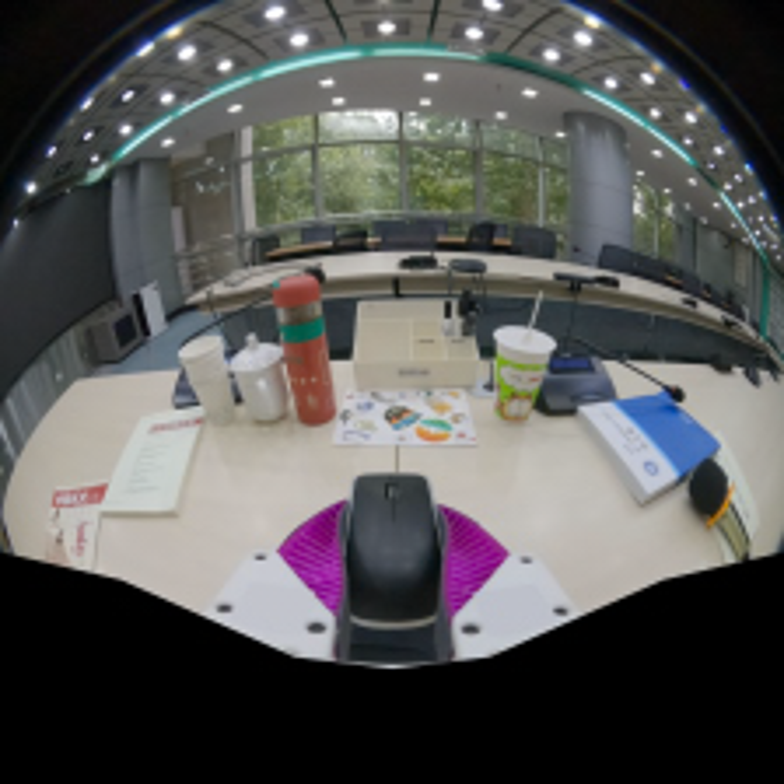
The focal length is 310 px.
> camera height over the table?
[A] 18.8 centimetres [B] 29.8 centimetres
[B] 29.8 centimetres
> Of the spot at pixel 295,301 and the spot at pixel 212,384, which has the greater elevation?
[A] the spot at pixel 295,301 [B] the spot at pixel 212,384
[A] the spot at pixel 295,301
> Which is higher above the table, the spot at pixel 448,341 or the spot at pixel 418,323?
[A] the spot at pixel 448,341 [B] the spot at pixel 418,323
[B] the spot at pixel 418,323
